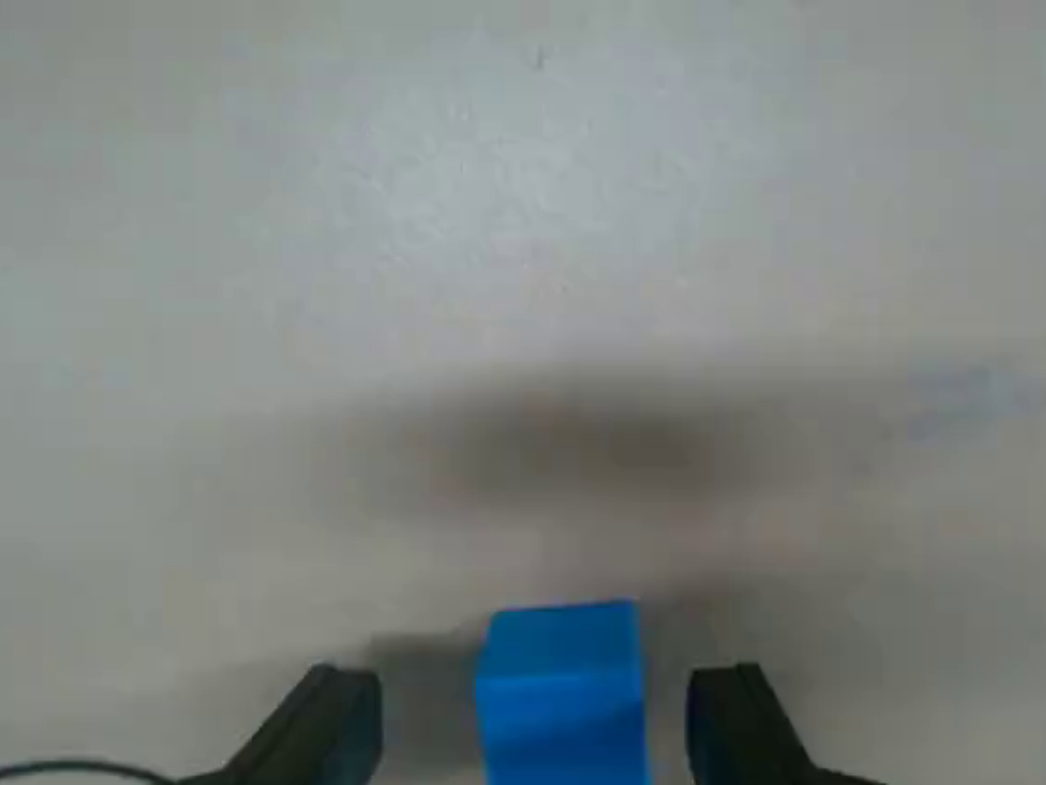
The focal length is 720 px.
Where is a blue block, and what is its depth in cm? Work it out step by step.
Location: (562, 713)
Endpoints: (479, 720), (643, 706)
Apparent span = √((643 - 479)² + (720 - 706)²) = 165 px
Actual span ≈ 3.3 cm
Distance = focal length · actual span / apparent span = 720 · 3.3 / 165 = 14.4 cm
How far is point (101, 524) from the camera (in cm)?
17.5
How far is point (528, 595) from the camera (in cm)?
17.9
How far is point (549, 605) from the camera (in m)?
0.18
